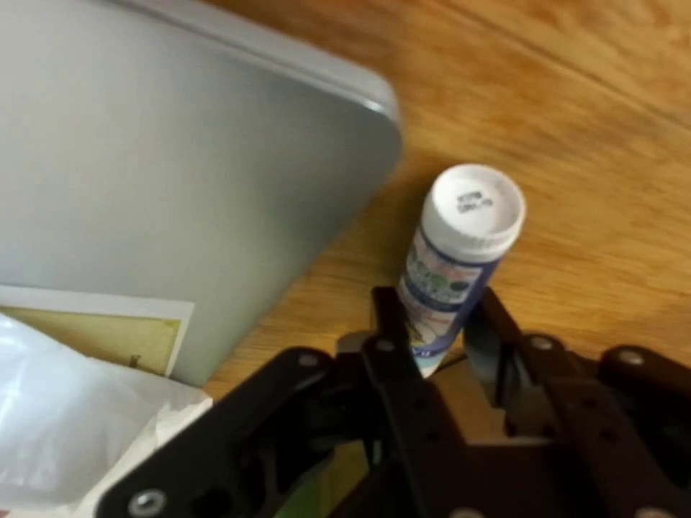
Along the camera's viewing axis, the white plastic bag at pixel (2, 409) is 12.4cm out.
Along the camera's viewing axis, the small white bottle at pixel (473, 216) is 11.4cm out.
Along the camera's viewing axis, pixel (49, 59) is 8.2cm out.
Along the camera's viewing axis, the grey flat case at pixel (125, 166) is 10.2cm out.
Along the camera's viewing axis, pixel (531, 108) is 11.5cm out.
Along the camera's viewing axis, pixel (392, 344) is 12.7cm out.
